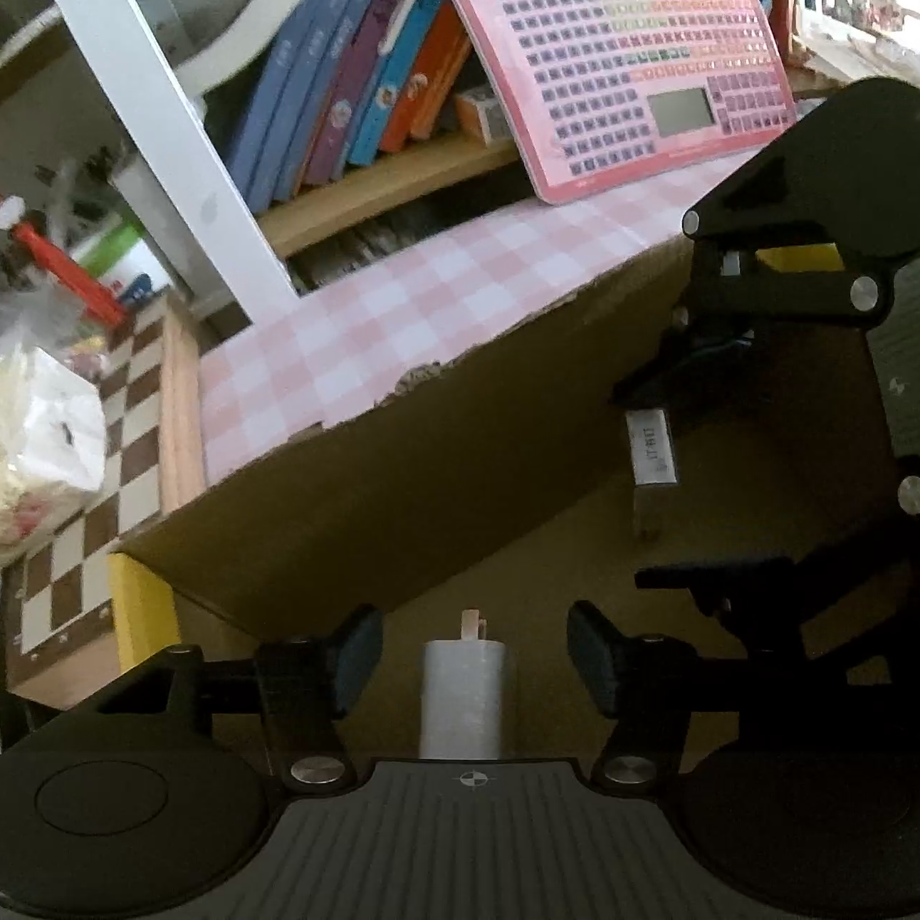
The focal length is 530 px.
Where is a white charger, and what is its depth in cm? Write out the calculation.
Location: (462, 696)
Edges: (421, 684), (513, 684)
Span in pixels = 513 - 421 = 92 px
Actual span ≈ 3.0 cm
Depth = focal length * actual span / span in pixels = 530 * 3.0 / 92 = 17.3 cm
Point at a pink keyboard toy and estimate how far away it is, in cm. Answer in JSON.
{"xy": [631, 80], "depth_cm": 32.3}
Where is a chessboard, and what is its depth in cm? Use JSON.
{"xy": [76, 536], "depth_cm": 23.2}
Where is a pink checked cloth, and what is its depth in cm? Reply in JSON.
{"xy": [418, 308], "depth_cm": 32.9}
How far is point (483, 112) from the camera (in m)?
0.338
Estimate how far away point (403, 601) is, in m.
0.221
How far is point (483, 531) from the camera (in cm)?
20.9
